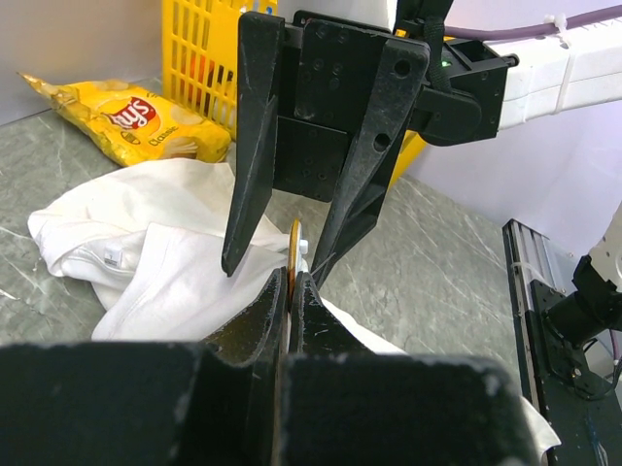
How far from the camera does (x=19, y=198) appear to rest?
386 mm

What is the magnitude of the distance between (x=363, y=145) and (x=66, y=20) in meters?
0.488

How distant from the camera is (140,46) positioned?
60.3cm

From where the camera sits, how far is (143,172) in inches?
16.60

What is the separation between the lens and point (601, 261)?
1.594 ft

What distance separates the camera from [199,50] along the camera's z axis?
0.522 meters

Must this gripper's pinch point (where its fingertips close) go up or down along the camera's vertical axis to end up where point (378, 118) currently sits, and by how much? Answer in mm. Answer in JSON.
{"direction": "up", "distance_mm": 72}

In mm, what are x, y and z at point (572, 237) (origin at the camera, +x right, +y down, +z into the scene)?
(559, 4, 799)

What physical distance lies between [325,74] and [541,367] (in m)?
0.508

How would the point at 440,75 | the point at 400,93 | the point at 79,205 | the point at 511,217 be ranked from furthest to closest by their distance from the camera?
the point at 511,217 > the point at 79,205 > the point at 440,75 > the point at 400,93

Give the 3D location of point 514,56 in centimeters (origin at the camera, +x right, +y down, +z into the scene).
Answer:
(14.3, -12.5, 26.2)

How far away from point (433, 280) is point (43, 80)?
590mm

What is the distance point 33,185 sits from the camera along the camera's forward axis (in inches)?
15.88

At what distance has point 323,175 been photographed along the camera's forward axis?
22.6cm

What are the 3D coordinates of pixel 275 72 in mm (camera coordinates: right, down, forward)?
(-16, -77, 179)

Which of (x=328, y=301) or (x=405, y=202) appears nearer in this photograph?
(x=328, y=301)

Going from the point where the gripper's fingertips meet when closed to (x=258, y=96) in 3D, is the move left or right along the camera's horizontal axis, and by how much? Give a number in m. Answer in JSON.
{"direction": "left", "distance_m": 0.019}

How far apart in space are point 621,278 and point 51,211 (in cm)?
65.8

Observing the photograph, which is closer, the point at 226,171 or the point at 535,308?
the point at 226,171

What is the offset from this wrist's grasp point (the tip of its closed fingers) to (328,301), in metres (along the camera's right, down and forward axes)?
(0.029, 0.060, 0.302)

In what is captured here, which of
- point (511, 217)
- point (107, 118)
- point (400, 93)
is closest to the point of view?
point (400, 93)

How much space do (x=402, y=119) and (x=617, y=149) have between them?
2.427 ft

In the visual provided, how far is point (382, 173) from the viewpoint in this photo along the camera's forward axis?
0.210 metres

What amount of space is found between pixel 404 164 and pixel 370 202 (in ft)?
1.185

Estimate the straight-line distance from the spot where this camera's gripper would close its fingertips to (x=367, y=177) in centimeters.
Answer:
6.2

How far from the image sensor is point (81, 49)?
505mm

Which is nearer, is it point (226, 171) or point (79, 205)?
point (79, 205)
